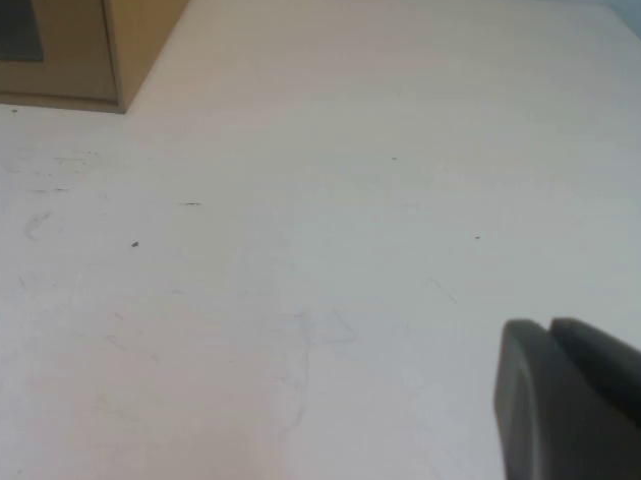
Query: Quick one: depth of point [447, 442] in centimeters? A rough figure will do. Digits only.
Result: 25
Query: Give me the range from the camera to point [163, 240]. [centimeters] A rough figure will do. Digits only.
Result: 34
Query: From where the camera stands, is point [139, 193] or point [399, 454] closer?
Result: point [399, 454]
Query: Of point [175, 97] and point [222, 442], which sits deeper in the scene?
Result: point [175, 97]
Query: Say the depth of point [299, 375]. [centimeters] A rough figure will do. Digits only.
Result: 27
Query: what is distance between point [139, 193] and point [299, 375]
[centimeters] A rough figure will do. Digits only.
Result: 16
